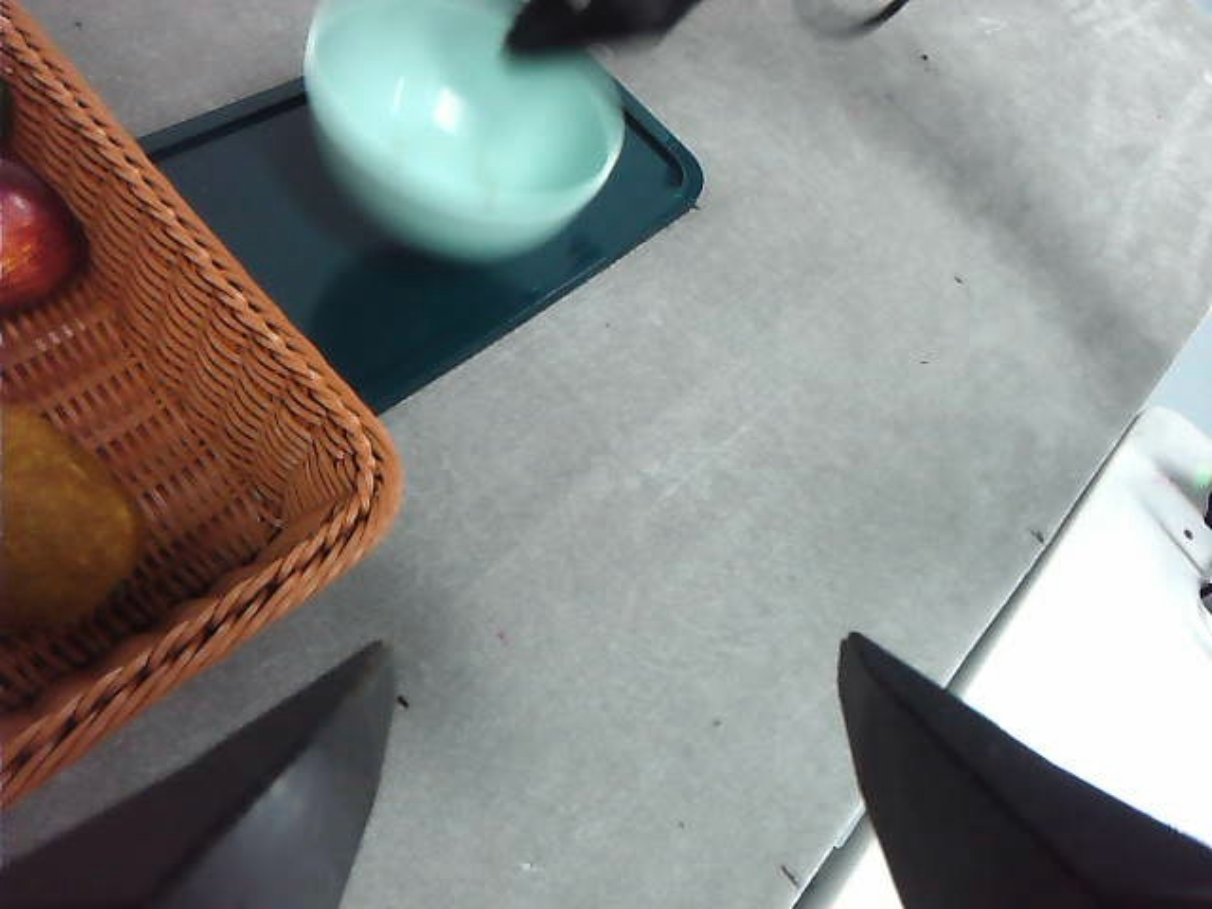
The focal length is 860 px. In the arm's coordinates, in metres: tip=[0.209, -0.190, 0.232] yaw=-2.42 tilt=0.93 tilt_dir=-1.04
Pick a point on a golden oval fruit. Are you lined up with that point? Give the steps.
Golden oval fruit: pixel (55, 525)
Where the gripper would land if lowered vertically: (475, 855)
Offset right in the picture ≈ -0.136 m
Offset up in the picture ≈ 0.077 m
Picture right, in the arm's axes = (cos(yaw), sin(yaw)) = (cos(-2.42), sin(-2.42)) = (-0.751, -0.661)
Picture up, in the arm's axes = (-sin(yaw), cos(yaw)) = (0.661, -0.751)
Move = offset right × picture right + offset up × picture up = -0.136 × (-0.751, -0.661) + 0.077 × (0.661, -0.751) = (0.153, 0.032) m
New position = tip + move = (0.209, -0.190) + (0.153, 0.032) = (0.362, -0.158) m
Length of the move = √(0.153² + 0.032²) = 0.156 m
Lined up (within 0.02 m)? 0.156 ≥ 0.02, so no
